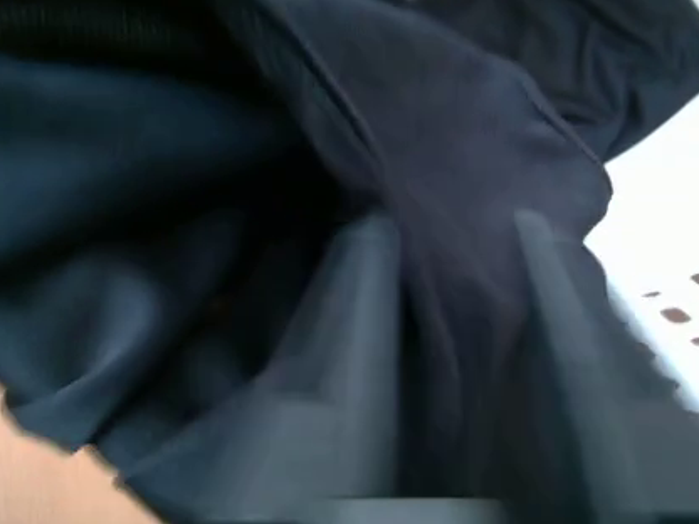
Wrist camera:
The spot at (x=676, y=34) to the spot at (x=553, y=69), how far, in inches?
They're about 3.3 inches apart.
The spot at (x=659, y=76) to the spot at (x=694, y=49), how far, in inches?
They're about 1.1 inches apart.
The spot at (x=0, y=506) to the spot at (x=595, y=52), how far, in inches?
They're about 24.2 inches apart.
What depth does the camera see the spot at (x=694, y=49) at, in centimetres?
It's about 33.0 centimetres away.
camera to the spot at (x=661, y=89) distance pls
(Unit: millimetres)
The spot at (x=661, y=89) sits about 338 millimetres away.
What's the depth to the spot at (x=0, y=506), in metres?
0.517 metres or so.
